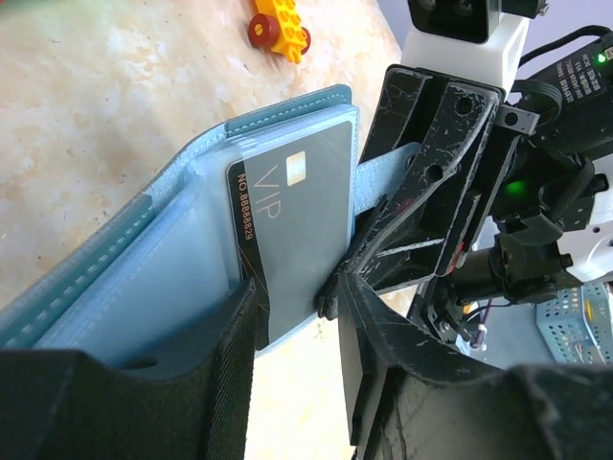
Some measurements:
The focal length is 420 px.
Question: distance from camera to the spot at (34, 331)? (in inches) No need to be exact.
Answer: Roughly 3in from the viewpoint.

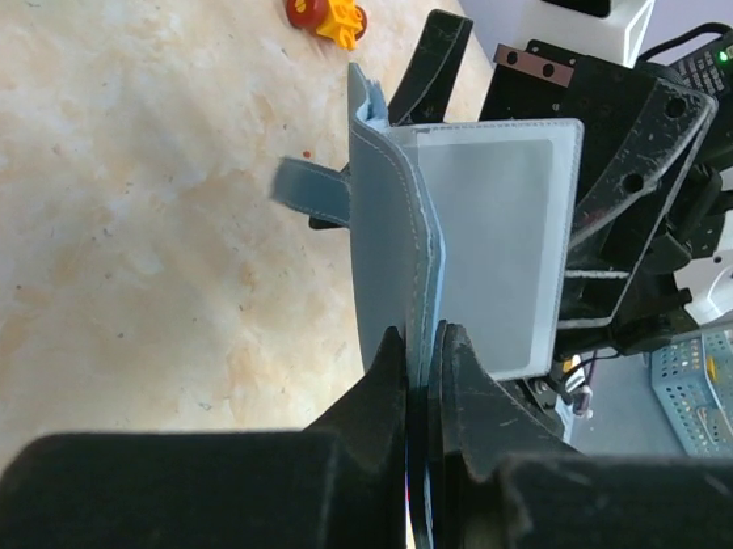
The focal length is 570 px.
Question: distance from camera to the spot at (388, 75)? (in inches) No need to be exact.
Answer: Roughly 19in from the viewpoint.

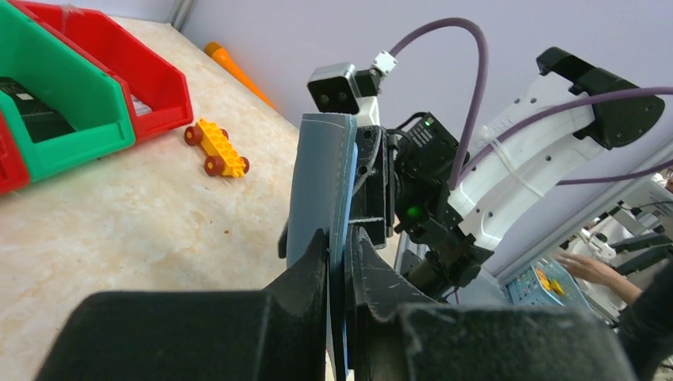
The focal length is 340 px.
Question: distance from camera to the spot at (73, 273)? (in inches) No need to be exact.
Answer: Roughly 11in from the viewpoint.

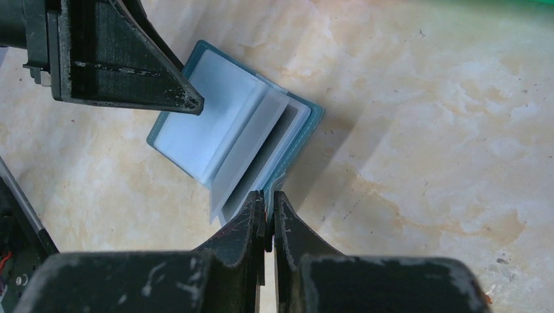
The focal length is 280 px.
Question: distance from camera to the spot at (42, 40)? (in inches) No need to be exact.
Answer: Roughly 6in from the viewpoint.

